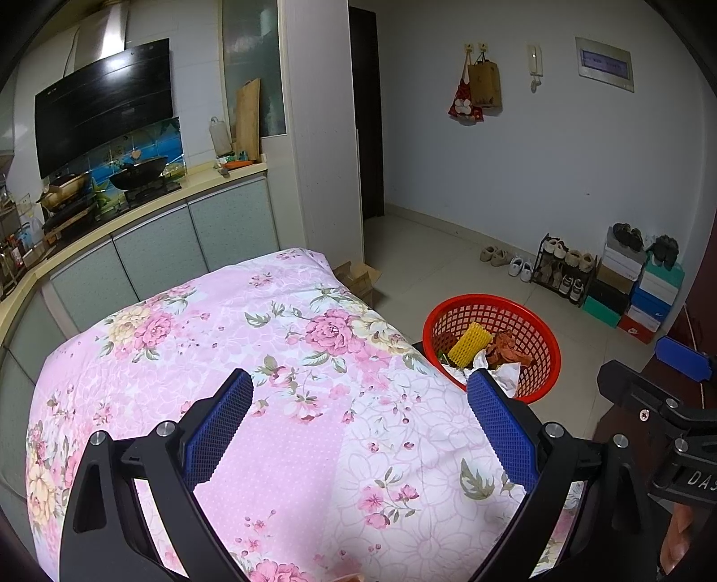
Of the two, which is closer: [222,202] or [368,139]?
[222,202]

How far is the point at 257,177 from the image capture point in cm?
110.3

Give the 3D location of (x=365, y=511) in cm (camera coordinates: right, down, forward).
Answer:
(0.6, 17.5, 17.5)

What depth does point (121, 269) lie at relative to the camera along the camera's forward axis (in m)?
0.83

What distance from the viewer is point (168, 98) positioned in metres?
0.90

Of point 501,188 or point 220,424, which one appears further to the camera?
point 501,188

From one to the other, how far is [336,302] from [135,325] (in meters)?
0.36

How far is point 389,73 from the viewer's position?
175.0 cm

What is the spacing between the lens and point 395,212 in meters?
2.55

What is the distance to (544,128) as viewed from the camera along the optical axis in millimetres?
1194

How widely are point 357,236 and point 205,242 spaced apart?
71.1 cm

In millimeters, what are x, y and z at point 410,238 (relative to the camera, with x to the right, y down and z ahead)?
(416, -468, 2129)

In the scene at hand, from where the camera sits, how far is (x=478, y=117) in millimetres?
1475

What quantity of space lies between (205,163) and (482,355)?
1.71 m

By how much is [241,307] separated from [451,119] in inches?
80.49

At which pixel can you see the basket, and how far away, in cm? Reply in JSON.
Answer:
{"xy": [542, 331], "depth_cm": 35.0}

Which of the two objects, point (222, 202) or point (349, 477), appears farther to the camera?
point (222, 202)

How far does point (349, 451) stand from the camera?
223 mm

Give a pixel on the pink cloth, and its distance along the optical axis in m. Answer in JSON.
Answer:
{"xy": [224, 340], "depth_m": 0.344}

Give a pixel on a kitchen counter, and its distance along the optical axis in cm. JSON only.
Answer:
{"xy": [135, 215], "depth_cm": 79.4}
